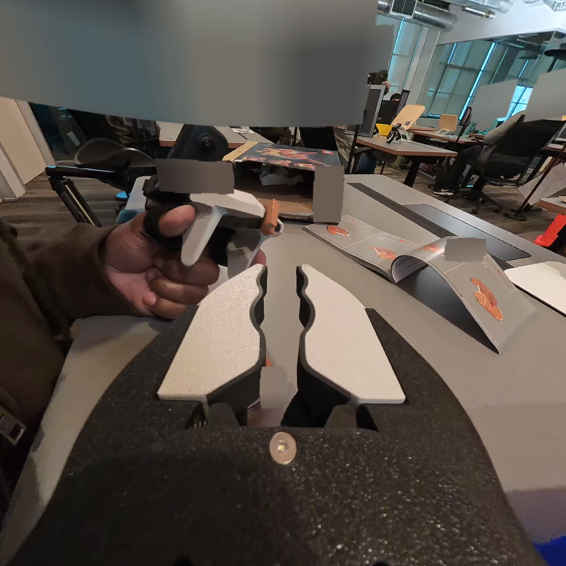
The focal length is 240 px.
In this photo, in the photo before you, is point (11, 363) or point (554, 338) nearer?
point (11, 363)

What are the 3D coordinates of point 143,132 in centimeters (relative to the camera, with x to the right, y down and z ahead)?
(-82.3, -88.9, 139.9)

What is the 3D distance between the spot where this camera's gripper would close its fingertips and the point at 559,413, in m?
0.276

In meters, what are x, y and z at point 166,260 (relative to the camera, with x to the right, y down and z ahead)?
(-0.101, -0.019, 0.206)

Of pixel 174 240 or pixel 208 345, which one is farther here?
pixel 174 240

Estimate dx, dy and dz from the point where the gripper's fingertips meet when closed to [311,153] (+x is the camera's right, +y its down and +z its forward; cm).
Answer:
(7.7, -33.9, 49.2)

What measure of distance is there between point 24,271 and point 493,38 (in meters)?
8.389

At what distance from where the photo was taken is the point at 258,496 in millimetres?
43

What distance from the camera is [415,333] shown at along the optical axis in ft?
0.868

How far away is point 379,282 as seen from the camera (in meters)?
0.335

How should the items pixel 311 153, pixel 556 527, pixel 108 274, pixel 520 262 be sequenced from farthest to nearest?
pixel 311 153, pixel 520 262, pixel 108 274, pixel 556 527

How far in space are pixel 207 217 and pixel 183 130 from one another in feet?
0.427

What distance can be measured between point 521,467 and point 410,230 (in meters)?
0.398

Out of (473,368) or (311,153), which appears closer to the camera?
(473,368)

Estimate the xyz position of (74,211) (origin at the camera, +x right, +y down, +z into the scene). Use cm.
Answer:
(-36.3, -12.5, 41.3)

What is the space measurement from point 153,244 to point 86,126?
6.993 feet

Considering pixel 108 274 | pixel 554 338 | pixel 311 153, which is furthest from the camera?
pixel 311 153

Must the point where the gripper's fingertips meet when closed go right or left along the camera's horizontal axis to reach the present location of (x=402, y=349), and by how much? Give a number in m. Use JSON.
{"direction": "right", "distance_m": 0.040}

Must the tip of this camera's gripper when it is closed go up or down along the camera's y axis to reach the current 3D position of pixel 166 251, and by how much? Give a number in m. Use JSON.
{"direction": "up", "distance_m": 0.020}

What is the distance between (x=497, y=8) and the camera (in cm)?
460.1

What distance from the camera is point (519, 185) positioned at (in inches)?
174.90

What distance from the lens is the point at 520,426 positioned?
0.640ft

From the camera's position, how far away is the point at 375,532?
0.040m

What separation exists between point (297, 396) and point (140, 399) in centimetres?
15.9

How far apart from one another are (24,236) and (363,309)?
2656mm

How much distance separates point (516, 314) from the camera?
29.2cm

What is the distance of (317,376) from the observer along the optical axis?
0.069 m
